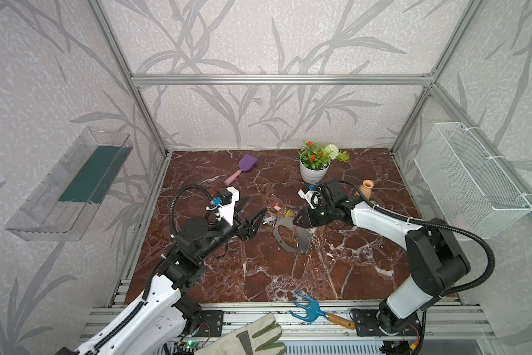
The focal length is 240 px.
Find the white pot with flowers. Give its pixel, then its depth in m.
(314, 161), 0.995 m
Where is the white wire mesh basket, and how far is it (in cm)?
(474, 204), 77.7 cm
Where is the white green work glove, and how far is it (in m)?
(257, 345), 0.710 m
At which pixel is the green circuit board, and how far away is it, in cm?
(188, 346), 71.8 cm
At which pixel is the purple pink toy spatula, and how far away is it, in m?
(247, 161), 1.175 m
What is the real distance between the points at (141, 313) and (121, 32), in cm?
87.8
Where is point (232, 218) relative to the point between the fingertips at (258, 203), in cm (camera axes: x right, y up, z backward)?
-6.1, -2.7, 8.3
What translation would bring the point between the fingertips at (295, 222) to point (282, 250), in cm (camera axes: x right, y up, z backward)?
-4.7, -11.0, -1.7
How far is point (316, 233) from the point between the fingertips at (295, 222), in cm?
12.3
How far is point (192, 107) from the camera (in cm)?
108.1
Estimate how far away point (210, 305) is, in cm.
80.2
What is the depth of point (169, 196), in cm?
105.3
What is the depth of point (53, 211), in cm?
63.4
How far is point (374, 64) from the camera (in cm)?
94.2
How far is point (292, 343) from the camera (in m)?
0.721
